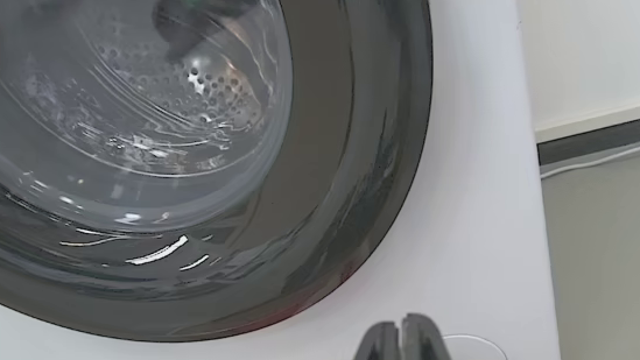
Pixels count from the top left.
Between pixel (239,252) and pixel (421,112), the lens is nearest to pixel (421,112).
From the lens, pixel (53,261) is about 22.7 inches away.
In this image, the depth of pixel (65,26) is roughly 20.7 inches.
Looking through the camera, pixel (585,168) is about 46.0 inches away.
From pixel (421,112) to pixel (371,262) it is 7.5 inches.
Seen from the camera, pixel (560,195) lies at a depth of 43.6 inches.
